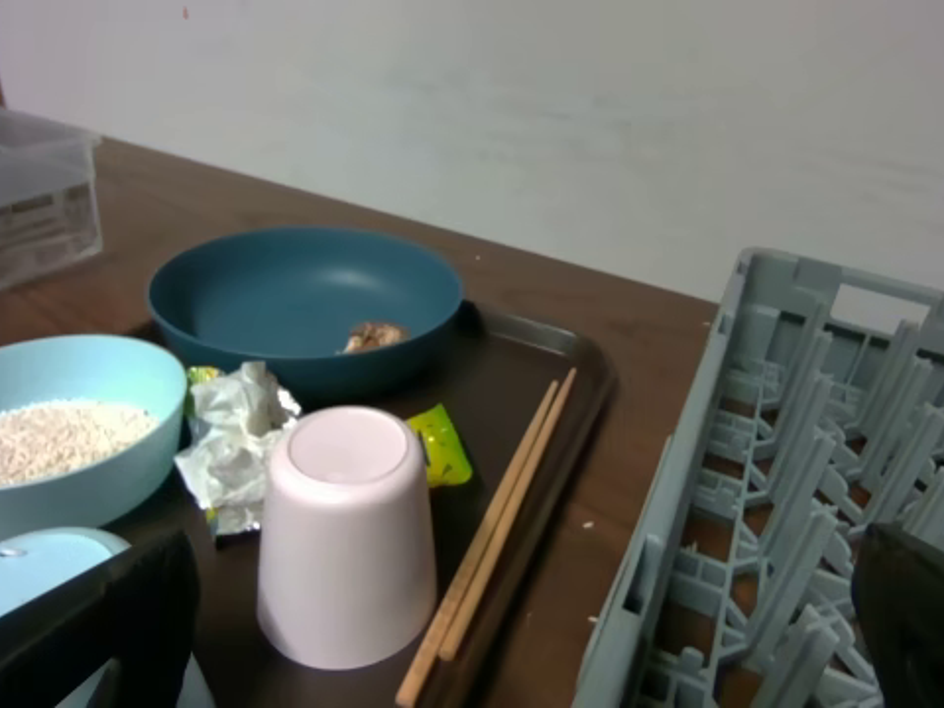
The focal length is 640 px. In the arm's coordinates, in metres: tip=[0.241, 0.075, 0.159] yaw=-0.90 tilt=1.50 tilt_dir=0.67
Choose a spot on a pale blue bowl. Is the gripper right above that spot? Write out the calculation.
Pale blue bowl: at (97, 366)
Going straight down, the gripper lands: below the image
Gap right in the image ≈ -0.224 m
Gap up in the image ≈ 0.223 m
Image right, in the arm's axes = (cos(yaw), sin(yaw)) = (cos(-0.90), sin(-0.90)) = (0.622, -0.783)
Image up, in the arm's axes = (-sin(yaw), cos(yaw)) = (0.783, 0.622)
Move = gap right · image right + gap up · image up = -0.224 · (0.622, -0.783) + 0.223 · (0.783, 0.622) = (0.035, 0.314) m
Target = tip + move = (0.241, 0.075) + (0.035, 0.314) = (0.276, 0.389) m
Length of the move = √(0.035² + 0.314²) = 0.316 m
Lined up (within 0.02 m)? 0.316 ≥ 0.02, so no
